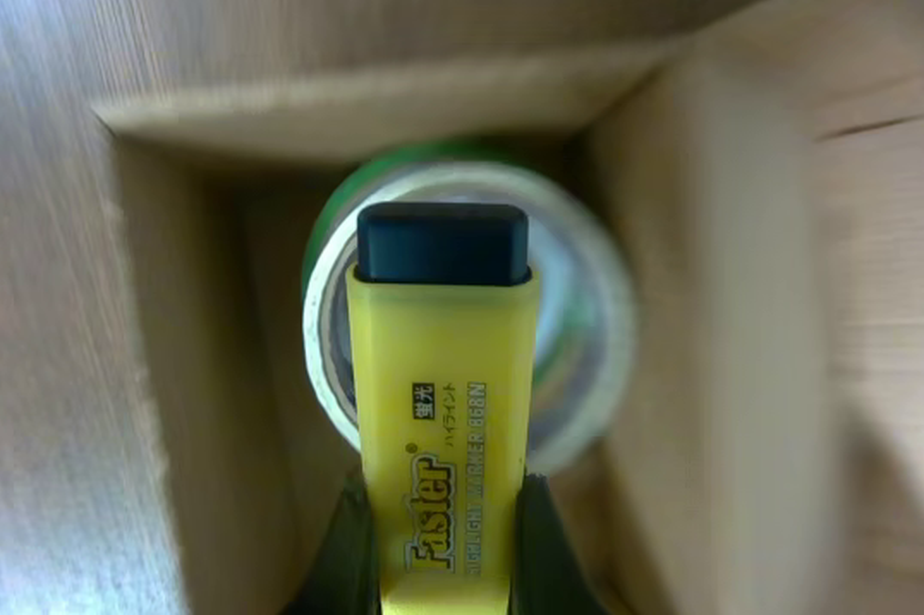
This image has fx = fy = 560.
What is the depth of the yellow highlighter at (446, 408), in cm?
7.9
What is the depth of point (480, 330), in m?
0.074
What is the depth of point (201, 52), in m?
0.212
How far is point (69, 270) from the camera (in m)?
0.214
